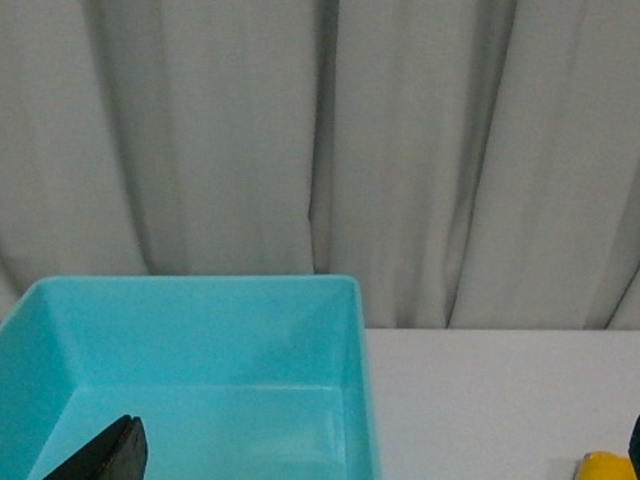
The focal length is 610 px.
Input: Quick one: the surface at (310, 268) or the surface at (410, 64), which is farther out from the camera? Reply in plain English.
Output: The surface at (310, 268), it's more distant.
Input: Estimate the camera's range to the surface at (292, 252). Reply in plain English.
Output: 51.1 cm, roughly.
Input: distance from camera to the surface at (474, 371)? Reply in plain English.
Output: Depth: 50.8 cm.
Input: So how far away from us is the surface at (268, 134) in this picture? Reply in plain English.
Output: It's about 46.2 cm away.
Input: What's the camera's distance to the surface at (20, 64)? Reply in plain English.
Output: About 44.5 cm.
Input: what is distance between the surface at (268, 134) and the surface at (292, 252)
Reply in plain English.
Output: They're about 10.3 cm apart.
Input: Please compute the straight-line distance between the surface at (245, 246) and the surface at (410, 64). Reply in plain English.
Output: Approximately 19.5 cm.
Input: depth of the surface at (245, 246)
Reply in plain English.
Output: The camera is 51.2 cm from the surface at (245, 246).
